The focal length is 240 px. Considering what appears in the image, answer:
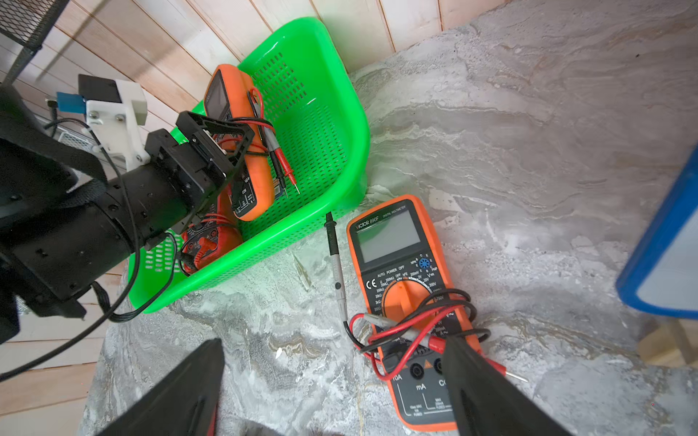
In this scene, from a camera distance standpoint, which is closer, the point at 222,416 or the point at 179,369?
the point at 179,369

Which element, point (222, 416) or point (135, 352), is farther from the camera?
point (135, 352)

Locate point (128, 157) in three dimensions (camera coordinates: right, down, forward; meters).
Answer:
(-0.174, -0.045, 0.205)

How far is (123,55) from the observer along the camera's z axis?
1.276ft

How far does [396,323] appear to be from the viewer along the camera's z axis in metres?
0.198

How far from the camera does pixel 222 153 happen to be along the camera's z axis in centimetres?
22.2

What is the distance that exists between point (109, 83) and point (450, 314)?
13.57 inches

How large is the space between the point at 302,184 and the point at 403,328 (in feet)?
0.765

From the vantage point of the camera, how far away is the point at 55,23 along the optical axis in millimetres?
233

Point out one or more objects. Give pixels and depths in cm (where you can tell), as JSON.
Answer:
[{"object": "red multimeter", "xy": [212, 242], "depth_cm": 31.6}, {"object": "orange multimeter", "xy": [242, 98], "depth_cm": 29.2}, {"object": "basket", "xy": [340, 113]}]

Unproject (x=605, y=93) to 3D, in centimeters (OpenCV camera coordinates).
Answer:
(24.1, -10.0, 21.6)

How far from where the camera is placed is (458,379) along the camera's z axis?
87 millimetres

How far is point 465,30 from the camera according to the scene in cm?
30.4

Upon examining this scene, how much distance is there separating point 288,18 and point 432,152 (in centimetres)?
26.4

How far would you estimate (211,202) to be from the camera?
0.245 m

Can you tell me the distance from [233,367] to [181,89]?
44.6 centimetres

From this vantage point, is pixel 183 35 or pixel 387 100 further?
pixel 183 35

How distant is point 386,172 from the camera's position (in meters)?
0.300
